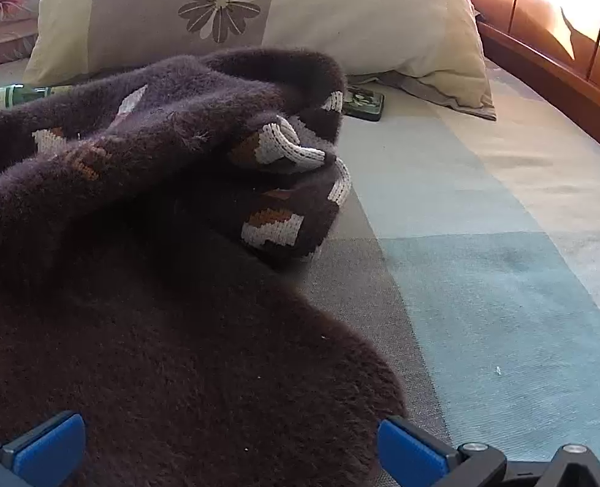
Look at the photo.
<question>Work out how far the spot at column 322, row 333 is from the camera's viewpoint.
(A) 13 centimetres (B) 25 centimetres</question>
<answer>B</answer>
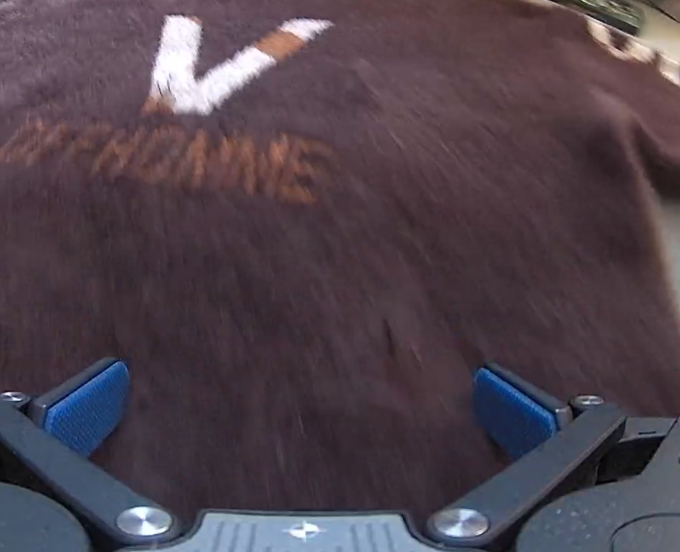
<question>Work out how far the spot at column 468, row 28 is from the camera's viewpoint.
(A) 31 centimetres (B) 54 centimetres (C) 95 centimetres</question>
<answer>A</answer>
